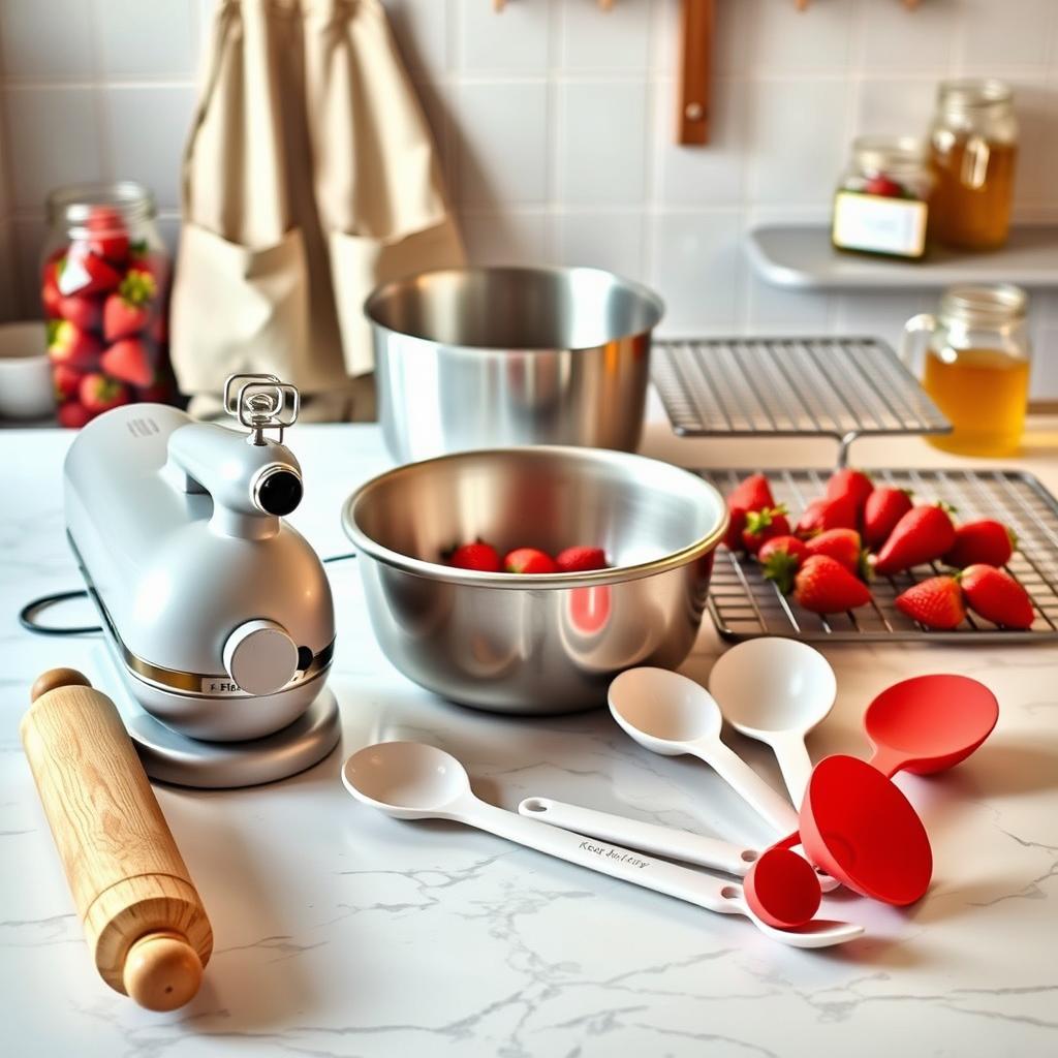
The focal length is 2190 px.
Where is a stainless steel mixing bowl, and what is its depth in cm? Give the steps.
Pixel: (533, 610)
Endpoints: (365, 581), (711, 562)
Size in pixels = √((711 - 365)² + (581 - 562)²) = 347 px
Physical size ≈ 20.2 cm
Depth = focal length × physical size / size in pixels = 2190 × 20.2 / 347 = 127.5 cm
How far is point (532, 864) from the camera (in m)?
1.153
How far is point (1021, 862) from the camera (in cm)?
115.2
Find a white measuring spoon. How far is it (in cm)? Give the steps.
Pixel: (456, 801)
Endpoints: (346, 763), (845, 940)
Size in pixels = √((845 - 346)² + (940 - 763)²) = 529 px
Physical size ≈ 28.5 cm
Depth = focal length × physical size / size in pixels = 2190 × 28.5 / 529 = 118.0 cm
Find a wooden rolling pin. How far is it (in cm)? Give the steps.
Pixel: (114, 843)
Endpoints: (50, 672), (174, 1008)
Size in pixels = √((174 - 50)² + (1008 - 672)²) = 358 px
Physical size ≈ 17.7 cm
Depth = focal length × physical size / size in pixels = 2190 × 17.7 / 358 = 108.3 cm
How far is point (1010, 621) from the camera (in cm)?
137.8
